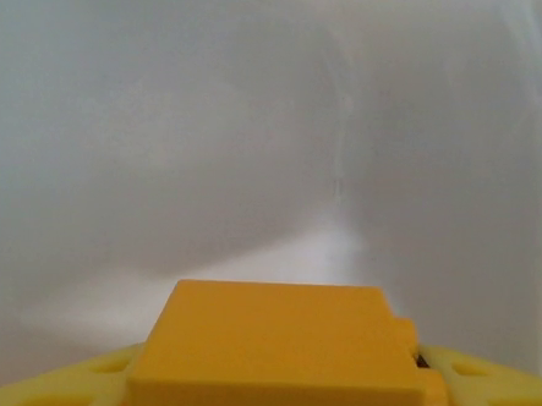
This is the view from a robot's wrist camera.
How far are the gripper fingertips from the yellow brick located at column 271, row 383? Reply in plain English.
That's about 0.037 m.
